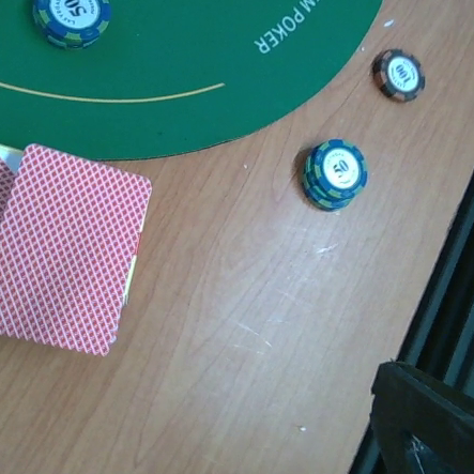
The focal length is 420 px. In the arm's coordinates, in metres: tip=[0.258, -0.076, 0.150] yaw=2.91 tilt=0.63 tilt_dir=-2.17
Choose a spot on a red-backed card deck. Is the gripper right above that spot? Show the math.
Red-backed card deck: pixel (64, 253)
Where the gripper would land: (115, 337)
Error right in the image ≈ -0.029 m
Error up in the image ≈ 0.043 m
Image right, in the arm's axes = (cos(yaw), sin(yaw)) = (cos(2.91), sin(2.91)) = (-0.973, 0.230)
Image up, in the arm's axes = (-sin(yaw), cos(yaw)) = (-0.230, -0.973)
Move = error right × image right + error up × image up = -0.029 × (-0.973, 0.230) + 0.043 × (-0.230, -0.973) = (0.018, -0.049) m
Target = tip + move = (0.258, -0.076) + (0.018, -0.049) = (0.276, -0.125) m
Length of the move = √(0.018² + (-0.049)²) = 0.052 m
Lined up (within 0.02 m)? 0.052 ≥ 0.02, so no
